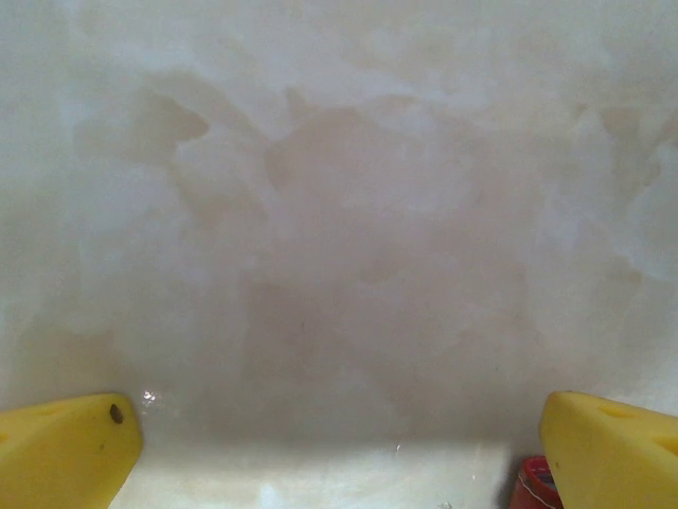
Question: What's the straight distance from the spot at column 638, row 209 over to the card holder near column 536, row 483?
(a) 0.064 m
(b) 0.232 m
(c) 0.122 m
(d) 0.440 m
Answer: (a)

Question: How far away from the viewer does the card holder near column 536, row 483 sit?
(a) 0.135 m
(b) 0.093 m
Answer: (b)

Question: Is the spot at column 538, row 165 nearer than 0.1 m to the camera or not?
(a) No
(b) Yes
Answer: (b)

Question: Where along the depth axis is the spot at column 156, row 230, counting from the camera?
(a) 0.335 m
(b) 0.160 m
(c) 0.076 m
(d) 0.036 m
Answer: (c)

